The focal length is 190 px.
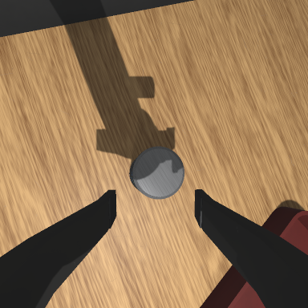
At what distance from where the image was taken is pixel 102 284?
13.42 inches

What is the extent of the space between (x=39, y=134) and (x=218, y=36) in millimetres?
427

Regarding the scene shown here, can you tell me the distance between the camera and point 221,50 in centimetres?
43.1

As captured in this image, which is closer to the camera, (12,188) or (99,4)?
(12,188)

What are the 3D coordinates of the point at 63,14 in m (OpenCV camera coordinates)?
(-0.163, -0.253, 0.355)

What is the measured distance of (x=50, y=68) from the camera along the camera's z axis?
1.198 feet

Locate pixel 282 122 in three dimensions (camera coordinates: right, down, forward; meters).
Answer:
(0.293, -0.072, 0.438)

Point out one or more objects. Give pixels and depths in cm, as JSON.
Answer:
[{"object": "can", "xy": [157, 173], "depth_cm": 26.7}]

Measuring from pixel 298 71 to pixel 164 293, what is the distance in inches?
22.43

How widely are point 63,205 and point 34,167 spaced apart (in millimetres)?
82

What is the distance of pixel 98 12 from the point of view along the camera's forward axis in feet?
1.236

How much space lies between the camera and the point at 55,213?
340 millimetres

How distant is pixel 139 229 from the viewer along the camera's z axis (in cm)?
36.1

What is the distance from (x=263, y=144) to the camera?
0.424 m

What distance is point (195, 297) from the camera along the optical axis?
0.365m

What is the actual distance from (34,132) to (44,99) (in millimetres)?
61
